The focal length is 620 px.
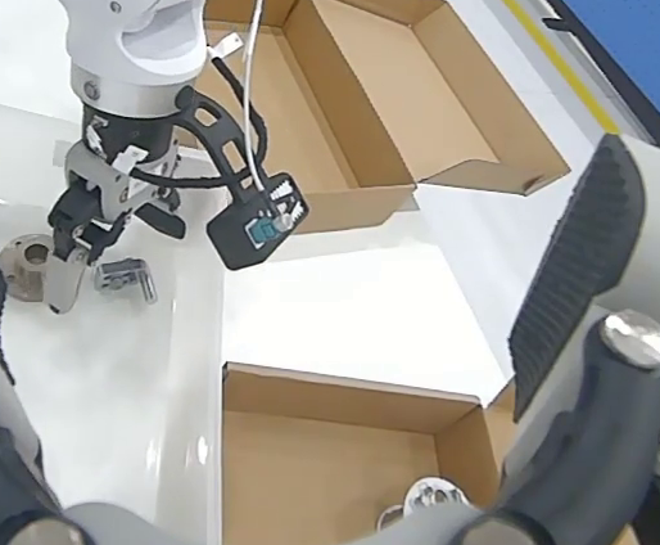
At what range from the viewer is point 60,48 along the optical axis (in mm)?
551

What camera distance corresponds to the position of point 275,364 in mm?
509

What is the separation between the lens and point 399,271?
1.968ft

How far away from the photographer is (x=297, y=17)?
2.279 feet

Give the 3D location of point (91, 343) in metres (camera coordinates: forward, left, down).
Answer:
(0.455, 0.169, 0.051)

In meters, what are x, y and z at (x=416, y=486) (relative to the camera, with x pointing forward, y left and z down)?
(0.462, -0.058, 0.141)

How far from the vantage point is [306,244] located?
57.0 cm

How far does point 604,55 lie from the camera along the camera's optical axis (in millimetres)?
1889

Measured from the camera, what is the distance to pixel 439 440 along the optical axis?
1.733ft

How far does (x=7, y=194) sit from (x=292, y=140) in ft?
0.91

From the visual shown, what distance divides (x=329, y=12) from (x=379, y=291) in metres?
0.35

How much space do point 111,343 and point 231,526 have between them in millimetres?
144

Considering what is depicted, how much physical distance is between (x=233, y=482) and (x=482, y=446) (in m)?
0.18

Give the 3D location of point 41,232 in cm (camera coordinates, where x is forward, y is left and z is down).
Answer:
(46.1, 21.7, -2.6)

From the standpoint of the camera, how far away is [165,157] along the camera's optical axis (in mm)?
371

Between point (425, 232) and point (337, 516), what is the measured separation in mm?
275

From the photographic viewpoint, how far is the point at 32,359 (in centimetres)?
43.5

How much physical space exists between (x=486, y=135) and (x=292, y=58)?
10.21 inches
